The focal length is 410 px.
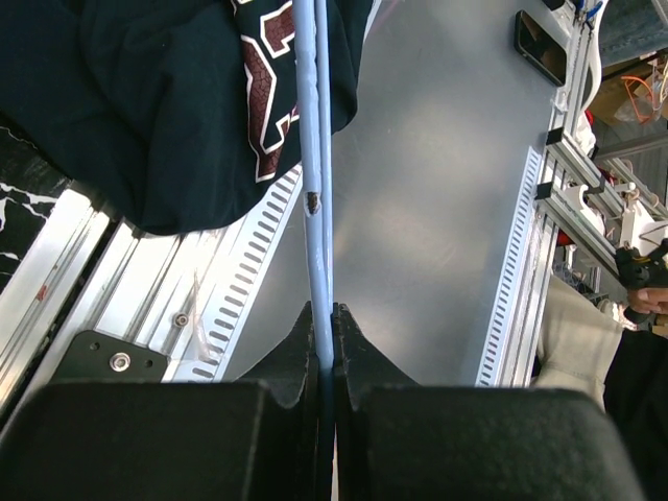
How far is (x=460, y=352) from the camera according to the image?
1.730 feet

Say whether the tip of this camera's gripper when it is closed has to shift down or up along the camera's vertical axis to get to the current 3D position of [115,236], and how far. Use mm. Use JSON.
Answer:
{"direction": "up", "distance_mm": 33}

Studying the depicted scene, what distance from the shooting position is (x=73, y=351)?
0.290 m

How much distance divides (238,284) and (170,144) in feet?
0.446

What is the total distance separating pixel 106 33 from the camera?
27.5 cm

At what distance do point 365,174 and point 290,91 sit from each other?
0.482 ft

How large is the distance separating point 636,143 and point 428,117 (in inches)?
55.24

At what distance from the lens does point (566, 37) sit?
0.757m

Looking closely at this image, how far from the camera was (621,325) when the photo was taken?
0.929 m

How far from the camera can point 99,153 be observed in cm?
29.4

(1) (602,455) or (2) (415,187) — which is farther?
(2) (415,187)

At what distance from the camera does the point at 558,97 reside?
28.53 inches

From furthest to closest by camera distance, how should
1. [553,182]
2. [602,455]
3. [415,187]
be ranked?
1. [553,182]
2. [415,187]
3. [602,455]

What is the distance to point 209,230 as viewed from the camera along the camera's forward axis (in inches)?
14.01

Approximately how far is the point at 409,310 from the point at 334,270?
0.116 meters

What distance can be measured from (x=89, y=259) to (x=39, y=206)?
0.050 m

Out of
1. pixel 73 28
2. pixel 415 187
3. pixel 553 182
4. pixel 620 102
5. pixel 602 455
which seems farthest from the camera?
pixel 620 102

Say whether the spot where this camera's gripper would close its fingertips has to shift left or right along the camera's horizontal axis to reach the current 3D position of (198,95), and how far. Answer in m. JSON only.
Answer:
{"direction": "left", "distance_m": 0.094}

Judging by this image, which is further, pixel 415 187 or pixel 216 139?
pixel 415 187

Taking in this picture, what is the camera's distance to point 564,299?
91.2cm

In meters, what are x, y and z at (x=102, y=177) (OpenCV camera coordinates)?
(-0.172, -0.056, 0.297)

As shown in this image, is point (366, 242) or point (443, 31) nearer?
point (366, 242)

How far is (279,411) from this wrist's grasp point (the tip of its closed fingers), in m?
0.108

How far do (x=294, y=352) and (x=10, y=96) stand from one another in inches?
11.81

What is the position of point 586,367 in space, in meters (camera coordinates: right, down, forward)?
(0.531, 0.241, 0.853)

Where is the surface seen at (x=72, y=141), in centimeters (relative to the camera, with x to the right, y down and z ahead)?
(-18.8, -8.1, 28.7)

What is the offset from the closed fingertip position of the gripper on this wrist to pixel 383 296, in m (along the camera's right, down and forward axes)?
(0.056, 0.029, 0.311)
